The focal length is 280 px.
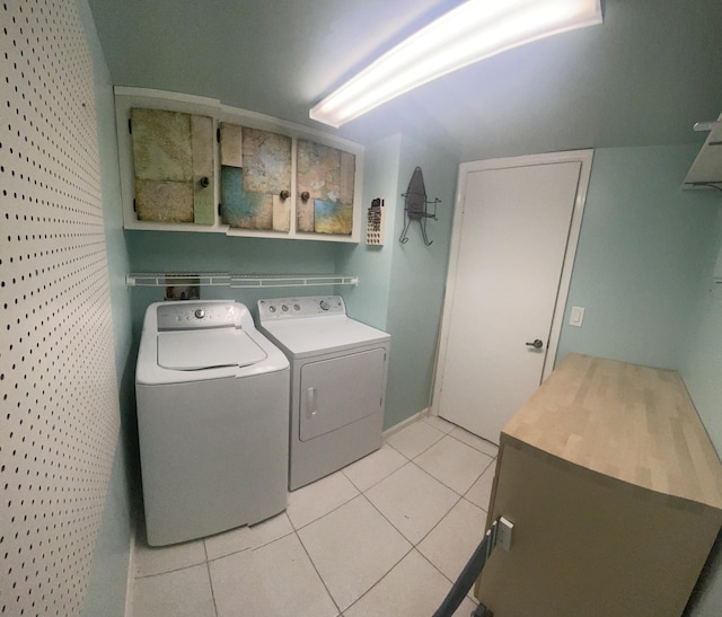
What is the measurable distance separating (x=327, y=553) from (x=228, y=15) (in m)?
2.39

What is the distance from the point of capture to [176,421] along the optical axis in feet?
4.21

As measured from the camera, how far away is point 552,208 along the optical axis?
201cm

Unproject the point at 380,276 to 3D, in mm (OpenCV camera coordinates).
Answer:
(157, -251, 2217)

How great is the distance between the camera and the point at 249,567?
1370 mm

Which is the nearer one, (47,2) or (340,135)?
(47,2)

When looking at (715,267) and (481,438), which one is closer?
(715,267)

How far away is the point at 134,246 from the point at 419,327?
2.16m

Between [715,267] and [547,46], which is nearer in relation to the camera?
[547,46]

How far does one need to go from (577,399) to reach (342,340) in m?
1.32

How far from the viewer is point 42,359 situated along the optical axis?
1.54ft

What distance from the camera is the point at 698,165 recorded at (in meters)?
1.20

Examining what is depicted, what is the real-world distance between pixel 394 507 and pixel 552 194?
7.83ft

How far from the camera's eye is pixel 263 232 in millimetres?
1905

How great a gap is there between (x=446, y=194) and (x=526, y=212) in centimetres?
64

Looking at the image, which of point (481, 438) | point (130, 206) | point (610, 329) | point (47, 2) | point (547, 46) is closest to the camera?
point (47, 2)

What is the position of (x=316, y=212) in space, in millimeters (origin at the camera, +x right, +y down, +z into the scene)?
(-331, -713, 2072)

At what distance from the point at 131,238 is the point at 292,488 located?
1.92 meters

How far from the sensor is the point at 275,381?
1.48 m

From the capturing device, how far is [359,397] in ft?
6.53

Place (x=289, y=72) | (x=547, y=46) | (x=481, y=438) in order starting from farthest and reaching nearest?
(x=481, y=438) → (x=289, y=72) → (x=547, y=46)

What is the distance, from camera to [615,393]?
141cm

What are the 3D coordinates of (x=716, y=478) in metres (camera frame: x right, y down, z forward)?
(1.08, 0.52, 0.85)
